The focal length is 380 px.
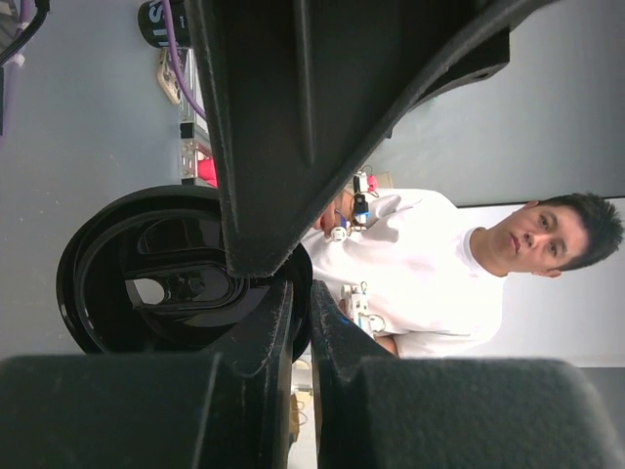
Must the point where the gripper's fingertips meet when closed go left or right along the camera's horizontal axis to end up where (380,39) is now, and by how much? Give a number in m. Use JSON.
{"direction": "right", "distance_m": 0.019}

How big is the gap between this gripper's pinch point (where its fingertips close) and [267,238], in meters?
0.052

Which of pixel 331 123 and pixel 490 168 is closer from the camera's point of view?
pixel 331 123

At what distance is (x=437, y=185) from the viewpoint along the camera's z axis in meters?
2.320

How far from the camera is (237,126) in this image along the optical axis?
94mm

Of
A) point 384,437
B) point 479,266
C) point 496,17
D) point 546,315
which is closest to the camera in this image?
point 384,437

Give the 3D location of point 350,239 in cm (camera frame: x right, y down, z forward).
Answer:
(12.8, 0.5, 108.8)

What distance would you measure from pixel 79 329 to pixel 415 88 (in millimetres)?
141

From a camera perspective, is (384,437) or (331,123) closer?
(384,437)

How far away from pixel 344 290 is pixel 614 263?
180.4cm

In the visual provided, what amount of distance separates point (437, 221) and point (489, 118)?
160.5 centimetres

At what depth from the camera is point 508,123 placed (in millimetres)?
2285

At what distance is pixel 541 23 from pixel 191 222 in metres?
2.948

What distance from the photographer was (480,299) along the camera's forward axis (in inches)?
40.70

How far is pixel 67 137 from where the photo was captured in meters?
0.424

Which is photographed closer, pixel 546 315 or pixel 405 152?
pixel 546 315

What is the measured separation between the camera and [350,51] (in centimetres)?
8.9

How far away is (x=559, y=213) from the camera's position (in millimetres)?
870

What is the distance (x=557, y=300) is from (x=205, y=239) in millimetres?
2373

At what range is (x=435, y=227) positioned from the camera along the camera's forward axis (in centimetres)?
106.1

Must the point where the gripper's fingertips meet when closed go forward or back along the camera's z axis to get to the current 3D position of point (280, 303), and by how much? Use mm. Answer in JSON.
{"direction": "back", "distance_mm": 39}

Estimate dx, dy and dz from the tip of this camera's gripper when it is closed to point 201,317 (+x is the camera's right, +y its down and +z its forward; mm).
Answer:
(-40, 14, 6)

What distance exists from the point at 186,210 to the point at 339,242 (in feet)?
3.169

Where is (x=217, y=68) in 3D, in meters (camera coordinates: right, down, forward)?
(-0.020, -0.038, 0.087)

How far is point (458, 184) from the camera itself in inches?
90.47

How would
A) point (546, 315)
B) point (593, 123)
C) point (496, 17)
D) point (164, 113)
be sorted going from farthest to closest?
1. point (593, 123)
2. point (546, 315)
3. point (164, 113)
4. point (496, 17)

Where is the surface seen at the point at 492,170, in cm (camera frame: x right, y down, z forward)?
(112.0, -40.2, 226.9)
